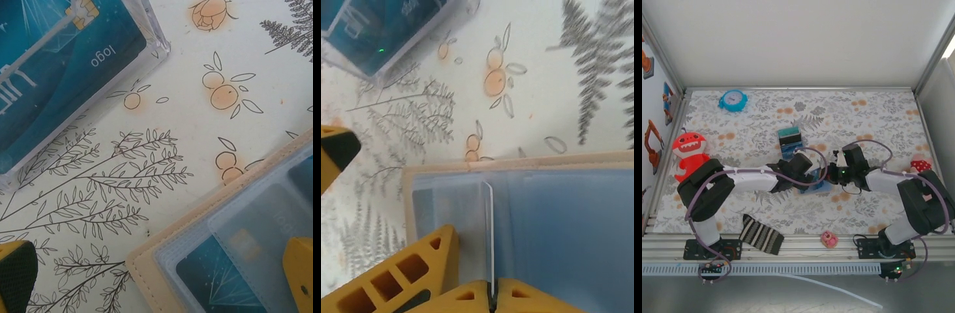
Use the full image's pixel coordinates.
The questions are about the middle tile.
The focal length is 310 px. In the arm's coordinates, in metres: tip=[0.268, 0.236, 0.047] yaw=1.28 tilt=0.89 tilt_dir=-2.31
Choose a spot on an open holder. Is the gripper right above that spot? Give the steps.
Open holder: at (591, 247)
Going straight down, the gripper lands at: (547, 272)
Error right in the picture ≈ 0.017 m
Error up in the picture ≈ 0.013 m
Picture right, in the arm's axes = (cos(yaw), sin(yaw)) = (cos(1.28), sin(1.28)) = (0.287, 0.958)
Picture up, in the arm's axes = (-sin(yaw), cos(yaw)) = (-0.958, 0.287)
Move = error right × picture right + error up × picture up = 0.017 × (0.287, 0.958) + 0.013 × (-0.958, 0.287) = (-0.008, 0.020) m
New position = tip + move = (0.268, 0.236) + (-0.008, 0.020) = (0.260, 0.256) m
Distance to move = √((-0.008)² + 0.020²) = 0.022 m
Lined up (within 0.02 m)? 0.022 ≥ 0.02, so no
